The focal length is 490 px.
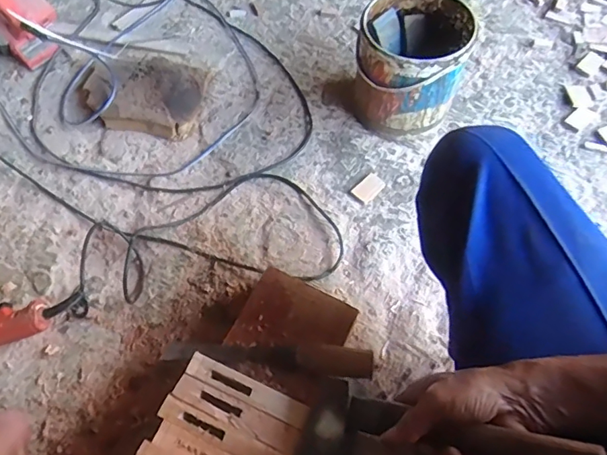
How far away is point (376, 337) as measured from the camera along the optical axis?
2.464 feet

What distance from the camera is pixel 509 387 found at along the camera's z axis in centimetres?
44.1

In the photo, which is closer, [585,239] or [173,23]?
[585,239]

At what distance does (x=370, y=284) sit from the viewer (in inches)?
31.25

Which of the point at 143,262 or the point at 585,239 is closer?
the point at 585,239

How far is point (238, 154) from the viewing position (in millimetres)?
906

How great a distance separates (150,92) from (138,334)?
0.47m

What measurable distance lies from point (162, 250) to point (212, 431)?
34.7 centimetres

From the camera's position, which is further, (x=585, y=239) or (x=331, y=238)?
(x=331, y=238)

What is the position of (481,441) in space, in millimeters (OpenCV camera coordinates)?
(152, 185, 437)

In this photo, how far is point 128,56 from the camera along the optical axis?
3.250ft

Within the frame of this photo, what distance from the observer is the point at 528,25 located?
106.8cm

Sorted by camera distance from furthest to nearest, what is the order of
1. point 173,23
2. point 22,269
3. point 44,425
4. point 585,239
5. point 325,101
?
point 173,23 → point 325,101 → point 22,269 → point 44,425 → point 585,239

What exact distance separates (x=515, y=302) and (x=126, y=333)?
0.56 metres

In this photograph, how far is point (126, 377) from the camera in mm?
722

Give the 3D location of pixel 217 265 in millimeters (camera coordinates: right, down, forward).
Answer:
(-145, 62, 805)

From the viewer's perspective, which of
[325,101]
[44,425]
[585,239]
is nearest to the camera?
[585,239]

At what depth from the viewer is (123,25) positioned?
1.06 m

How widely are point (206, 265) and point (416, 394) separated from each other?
0.42 meters

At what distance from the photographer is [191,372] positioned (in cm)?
59.2

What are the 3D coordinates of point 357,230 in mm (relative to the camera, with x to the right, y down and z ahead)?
(89, 4, 835)

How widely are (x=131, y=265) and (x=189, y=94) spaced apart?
359mm

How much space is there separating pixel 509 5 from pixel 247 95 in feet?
1.97
